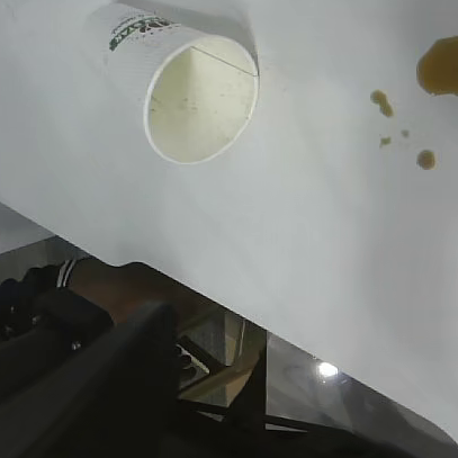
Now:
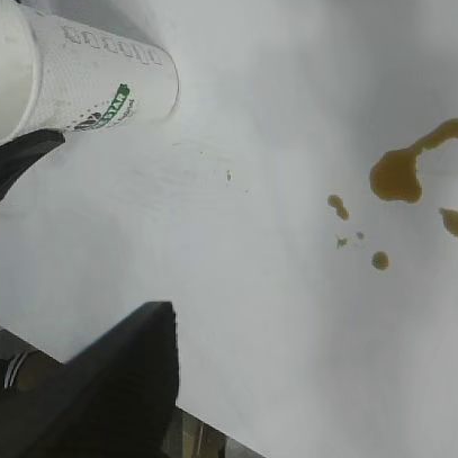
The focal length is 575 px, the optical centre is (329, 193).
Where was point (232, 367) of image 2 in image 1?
[273, 269]
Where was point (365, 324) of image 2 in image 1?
[409, 226]
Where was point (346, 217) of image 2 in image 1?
[390, 114]
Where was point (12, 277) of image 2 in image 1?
[56, 183]
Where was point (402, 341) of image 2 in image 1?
[447, 242]
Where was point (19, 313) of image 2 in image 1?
[65, 218]
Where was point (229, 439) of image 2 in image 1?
[270, 336]
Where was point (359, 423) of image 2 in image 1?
[401, 323]
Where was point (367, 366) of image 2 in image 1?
[410, 267]
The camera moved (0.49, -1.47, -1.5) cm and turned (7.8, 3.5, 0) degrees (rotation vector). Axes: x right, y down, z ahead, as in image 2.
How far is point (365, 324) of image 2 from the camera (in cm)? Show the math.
Match in image 1: (409, 226)
Lens distortion: small
Without the rotation = (409, 226) rotated by (-7.8, -3.5, 0) degrees = (374, 305)
Disparity in y = 305 − 324 = -19 px
Pixels from centre = 305 − 193 = 112 px
Depth = (focal length × move down − pixels from centre × move ahead) / disparity = (575 × (-1.47) − 112 × (-1.5)) / (-19) = (-845.25 − (-168)) / (-19) = -677.25 / (-19) = 35.6 cm
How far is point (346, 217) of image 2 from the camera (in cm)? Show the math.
Match in image 1: (390, 114)
Lens distortion: small
Without the rotation = (390, 114) rotated by (-7.8, -3.5, 0) degrees = (354, 193)
Disparity in y = 193 − 217 = -24 px
Pixels from centre = 193 − 193 = 0 px
Depth = (focal length × move down − pixels from centre × move ahead) / disparity = (575 × (-1.47) − 0 × (-1.5)) / (-24) = (-845.25 − 0) / (-24) = -845.25 / (-24) = 35.2 cm
